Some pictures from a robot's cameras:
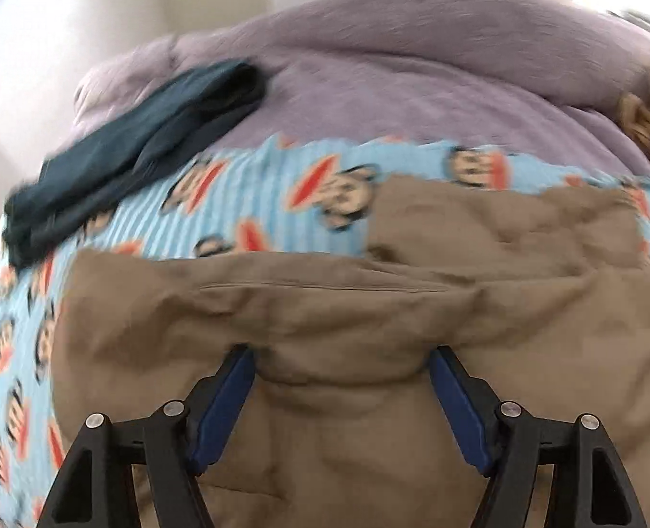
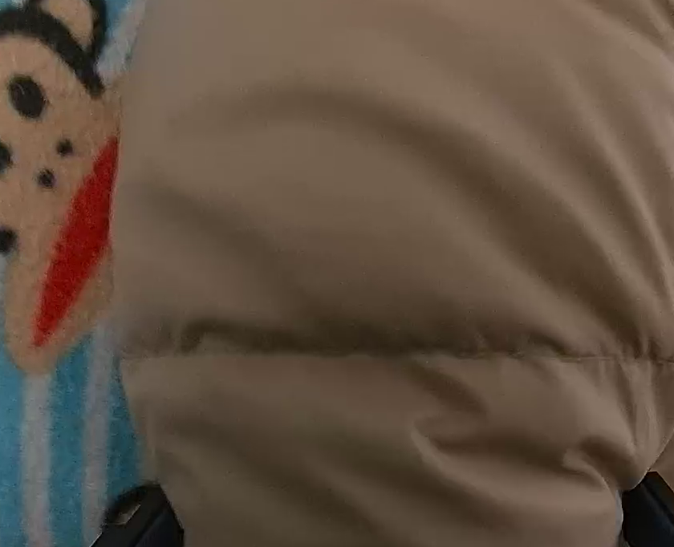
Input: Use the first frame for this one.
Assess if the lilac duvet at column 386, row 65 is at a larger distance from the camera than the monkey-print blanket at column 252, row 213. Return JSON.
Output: {"result": true}
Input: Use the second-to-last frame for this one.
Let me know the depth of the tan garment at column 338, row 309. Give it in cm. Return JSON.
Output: {"result_cm": 11.3}
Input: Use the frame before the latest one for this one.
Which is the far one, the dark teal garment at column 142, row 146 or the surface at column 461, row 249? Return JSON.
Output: {"result": "dark teal garment at column 142, row 146"}
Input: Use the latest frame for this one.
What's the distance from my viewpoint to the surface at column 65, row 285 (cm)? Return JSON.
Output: {"result_cm": 10.0}
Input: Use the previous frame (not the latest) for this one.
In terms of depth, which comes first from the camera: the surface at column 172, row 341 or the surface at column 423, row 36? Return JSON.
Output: {"result": "surface at column 172, row 341"}
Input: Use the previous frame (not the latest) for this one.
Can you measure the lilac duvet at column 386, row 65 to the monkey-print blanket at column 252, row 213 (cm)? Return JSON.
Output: {"result_cm": 37.4}
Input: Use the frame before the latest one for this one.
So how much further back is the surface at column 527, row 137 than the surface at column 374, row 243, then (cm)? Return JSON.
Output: {"result_cm": 14.0}
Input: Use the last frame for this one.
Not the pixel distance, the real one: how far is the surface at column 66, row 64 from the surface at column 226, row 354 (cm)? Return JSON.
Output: {"result_cm": 8.3}
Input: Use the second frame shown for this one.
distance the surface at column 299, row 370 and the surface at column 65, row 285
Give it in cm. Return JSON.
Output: {"result_cm": 6.4}
